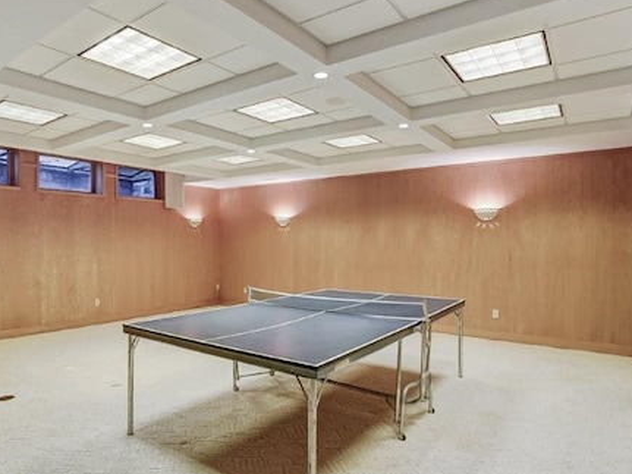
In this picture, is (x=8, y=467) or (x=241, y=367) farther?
(x=241, y=367)

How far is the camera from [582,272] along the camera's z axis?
20.0ft

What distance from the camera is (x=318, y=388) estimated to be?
2.24 metres

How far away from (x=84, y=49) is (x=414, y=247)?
548cm

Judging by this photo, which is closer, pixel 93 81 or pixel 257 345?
pixel 257 345

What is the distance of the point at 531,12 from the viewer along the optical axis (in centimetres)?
258

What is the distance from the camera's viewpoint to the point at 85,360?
4.85m

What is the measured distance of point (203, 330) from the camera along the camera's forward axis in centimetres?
296

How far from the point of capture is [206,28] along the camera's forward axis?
2.83 m

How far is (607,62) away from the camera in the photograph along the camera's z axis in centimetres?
356

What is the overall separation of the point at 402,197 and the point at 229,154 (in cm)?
290

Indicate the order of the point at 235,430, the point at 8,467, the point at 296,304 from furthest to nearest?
the point at 296,304 > the point at 235,430 > the point at 8,467

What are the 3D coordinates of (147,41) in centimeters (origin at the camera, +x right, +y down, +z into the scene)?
(-118, -135, 299)

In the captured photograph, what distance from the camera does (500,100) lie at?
418 cm

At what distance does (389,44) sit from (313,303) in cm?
258

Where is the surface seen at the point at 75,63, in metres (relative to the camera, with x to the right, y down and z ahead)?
(-1.86, -1.33, 3.25)

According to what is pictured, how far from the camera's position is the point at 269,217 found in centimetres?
895

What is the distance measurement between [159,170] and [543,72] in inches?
246

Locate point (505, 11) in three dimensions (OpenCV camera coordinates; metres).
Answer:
(1.00, -1.22, 2.57)

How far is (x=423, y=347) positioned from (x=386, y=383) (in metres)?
0.94

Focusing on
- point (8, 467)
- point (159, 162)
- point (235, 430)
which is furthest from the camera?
point (159, 162)

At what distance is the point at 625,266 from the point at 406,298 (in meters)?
2.88

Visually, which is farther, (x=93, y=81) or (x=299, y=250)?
(x=299, y=250)
